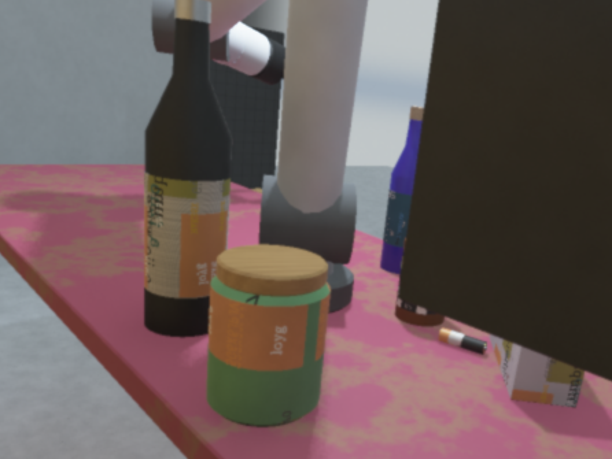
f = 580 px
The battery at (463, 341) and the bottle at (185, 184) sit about 12 inches from each other.
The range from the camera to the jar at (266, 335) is 16 inches.
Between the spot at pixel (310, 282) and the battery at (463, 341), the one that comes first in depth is the spot at pixel (310, 282).
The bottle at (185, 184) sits 21 inches from the camera.
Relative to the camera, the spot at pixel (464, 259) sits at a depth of 12 inches.
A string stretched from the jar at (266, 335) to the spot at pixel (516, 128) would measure 9 inches.
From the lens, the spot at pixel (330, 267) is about 27 inches away.
